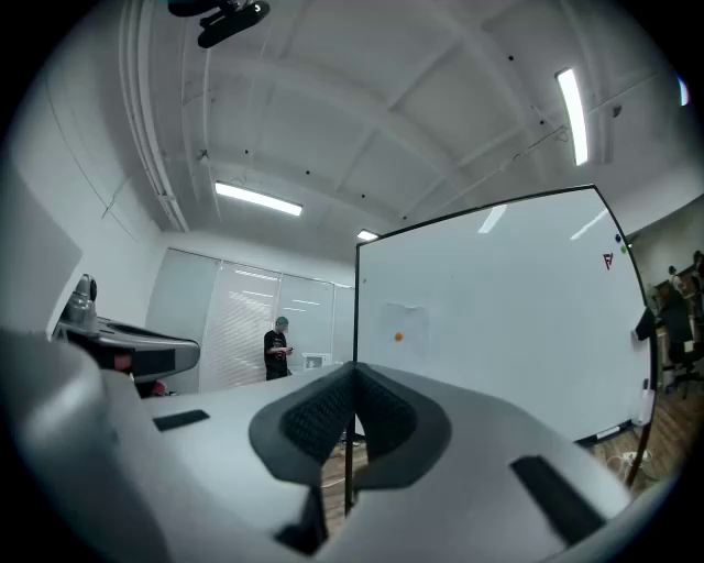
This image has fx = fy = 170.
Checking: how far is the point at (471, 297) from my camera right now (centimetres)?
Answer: Its depth is about 51.1 centimetres.
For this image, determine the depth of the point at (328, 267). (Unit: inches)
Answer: Estimated at 148.2 inches.
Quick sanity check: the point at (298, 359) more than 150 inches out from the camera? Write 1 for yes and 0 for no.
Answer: 0
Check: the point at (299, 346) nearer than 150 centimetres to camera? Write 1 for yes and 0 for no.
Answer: 0
